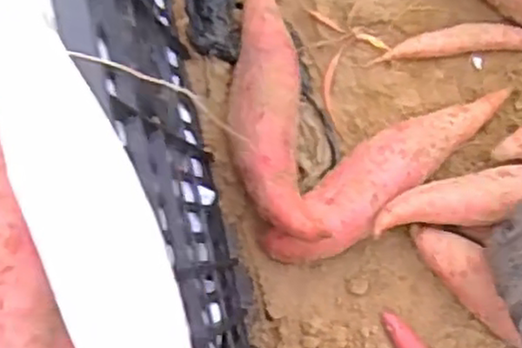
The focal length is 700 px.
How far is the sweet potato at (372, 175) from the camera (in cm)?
56.6
